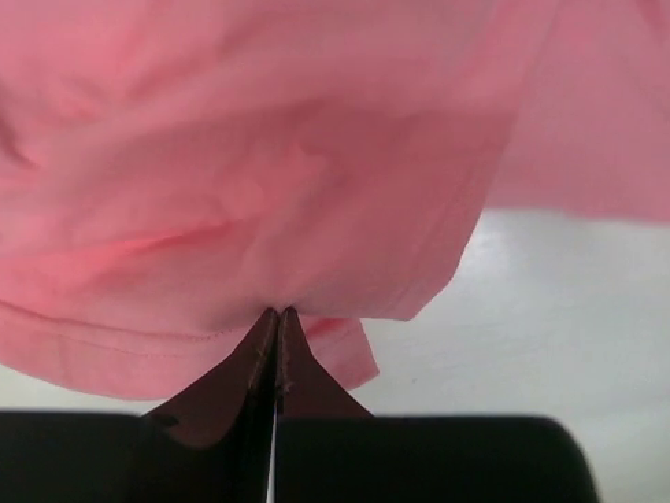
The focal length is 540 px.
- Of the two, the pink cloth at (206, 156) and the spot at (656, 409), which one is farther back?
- The spot at (656, 409)
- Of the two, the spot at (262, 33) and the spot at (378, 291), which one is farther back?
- The spot at (378, 291)
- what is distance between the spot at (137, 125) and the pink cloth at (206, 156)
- ~2.9 cm
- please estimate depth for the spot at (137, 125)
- ~20.8 cm
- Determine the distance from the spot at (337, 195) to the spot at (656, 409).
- ~26.0 cm
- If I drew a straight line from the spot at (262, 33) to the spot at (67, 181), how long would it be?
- ~9.7 cm
